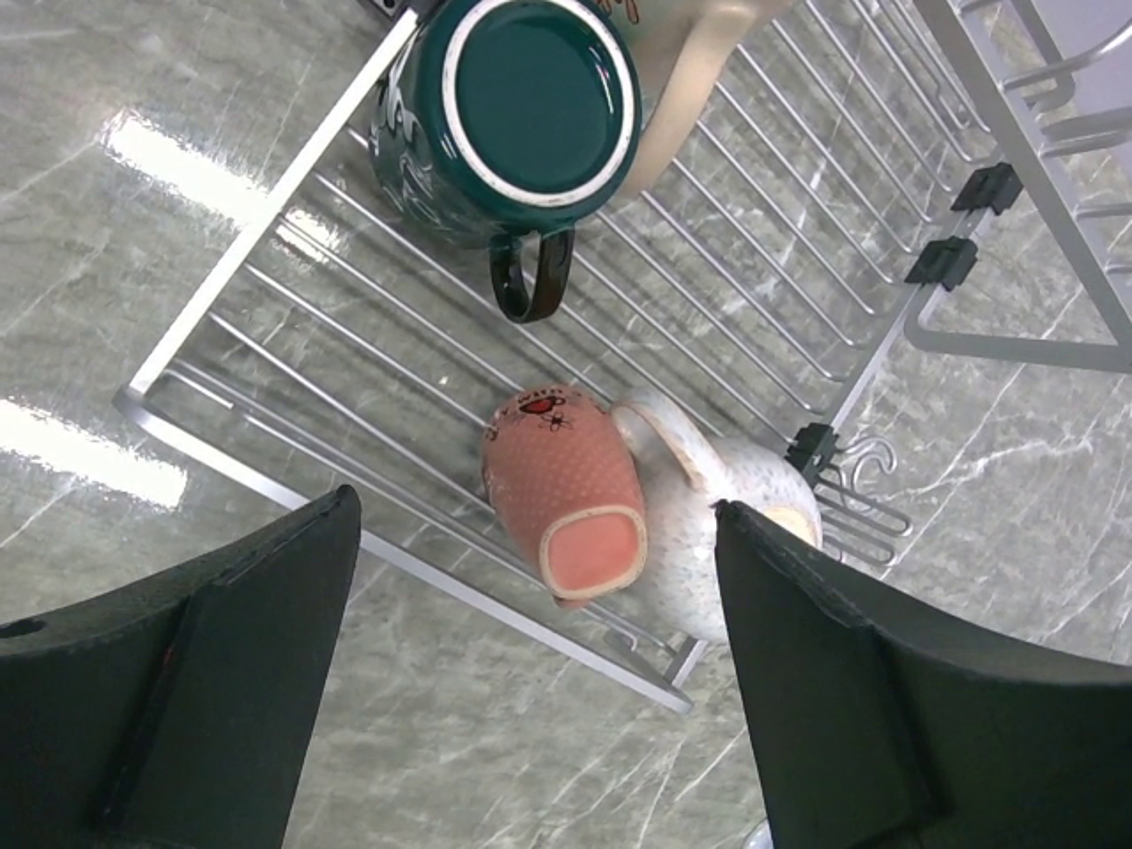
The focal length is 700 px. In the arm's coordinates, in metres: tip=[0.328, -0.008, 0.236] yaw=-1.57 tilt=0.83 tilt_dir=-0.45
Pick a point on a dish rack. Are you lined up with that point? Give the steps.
Dish rack: pixel (344, 349)
Spot straight below the gripper: (364, 400)
Error right in the image ≈ -0.009 m
Error up in the image ≈ 0.026 m
Image right, in the arm's axes = (cos(yaw), sin(yaw)) = (cos(-1.57), sin(-1.57)) = (0.001, -1.000)
Image up, in the arm's axes = (-sin(yaw), cos(yaw)) = (1.000, 0.001)
Move = error right × image right + error up × image up = -0.009 × (0.001, -1.000) + 0.026 × (1.000, 0.001) = (0.026, 0.009) m
Goal = tip + move = (0.328, -0.008) + (0.026, 0.009) = (0.354, 0.001) m
Length of the move = √(0.026² + 0.009²) = 0.028 m
Lined up (within 0.02 m)? 0.028 ≥ 0.02, so no
